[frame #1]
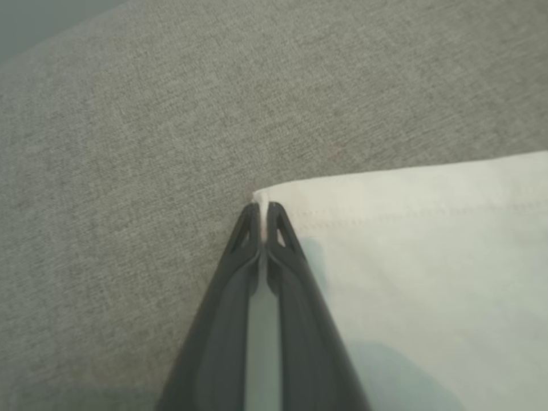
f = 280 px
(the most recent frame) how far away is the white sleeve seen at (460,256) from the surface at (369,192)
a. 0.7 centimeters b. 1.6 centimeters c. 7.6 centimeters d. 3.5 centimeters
d. 3.5 centimeters
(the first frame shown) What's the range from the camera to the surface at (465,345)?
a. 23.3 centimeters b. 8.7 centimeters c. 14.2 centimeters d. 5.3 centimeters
b. 8.7 centimeters
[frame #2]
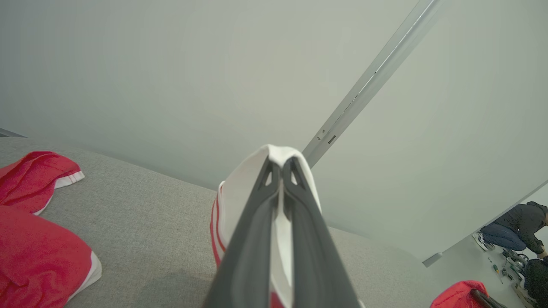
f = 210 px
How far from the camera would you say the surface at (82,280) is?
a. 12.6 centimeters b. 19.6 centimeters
b. 19.6 centimeters
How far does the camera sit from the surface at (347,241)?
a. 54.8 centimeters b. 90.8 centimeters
a. 54.8 centimeters
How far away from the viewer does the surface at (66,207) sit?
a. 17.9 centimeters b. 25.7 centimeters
b. 25.7 centimeters
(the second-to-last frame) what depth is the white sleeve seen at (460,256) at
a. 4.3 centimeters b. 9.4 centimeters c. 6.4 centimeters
b. 9.4 centimeters
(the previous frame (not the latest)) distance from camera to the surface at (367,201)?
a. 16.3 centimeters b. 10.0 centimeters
b. 10.0 centimeters
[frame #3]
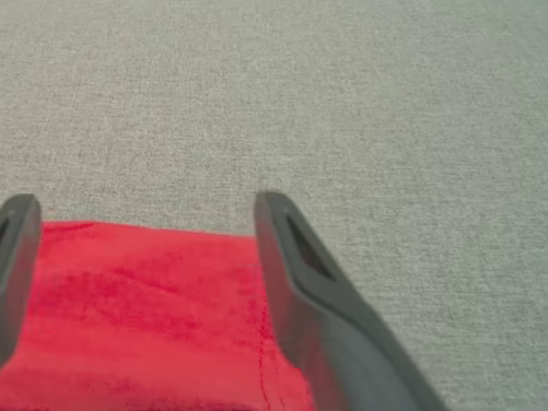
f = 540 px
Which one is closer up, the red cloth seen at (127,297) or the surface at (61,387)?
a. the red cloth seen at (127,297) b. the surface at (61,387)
b. the surface at (61,387)
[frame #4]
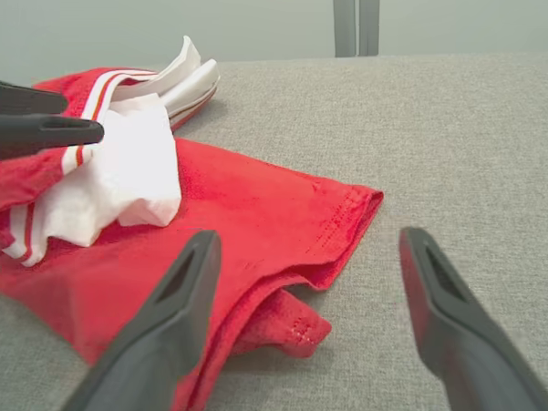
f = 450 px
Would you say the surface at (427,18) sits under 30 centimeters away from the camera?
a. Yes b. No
b. No
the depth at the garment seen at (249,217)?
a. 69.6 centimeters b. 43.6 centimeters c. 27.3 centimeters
c. 27.3 centimeters
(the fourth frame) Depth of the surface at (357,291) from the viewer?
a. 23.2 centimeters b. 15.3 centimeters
a. 23.2 centimeters
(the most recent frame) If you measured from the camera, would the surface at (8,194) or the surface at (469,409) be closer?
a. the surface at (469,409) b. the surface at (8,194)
a. the surface at (469,409)
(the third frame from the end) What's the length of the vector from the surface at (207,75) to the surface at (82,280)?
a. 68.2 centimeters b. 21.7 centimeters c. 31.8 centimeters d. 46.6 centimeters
d. 46.6 centimeters
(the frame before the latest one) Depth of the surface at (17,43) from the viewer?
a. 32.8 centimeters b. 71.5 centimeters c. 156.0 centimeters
a. 32.8 centimeters
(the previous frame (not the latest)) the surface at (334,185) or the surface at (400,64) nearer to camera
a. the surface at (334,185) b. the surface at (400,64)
a. the surface at (334,185)
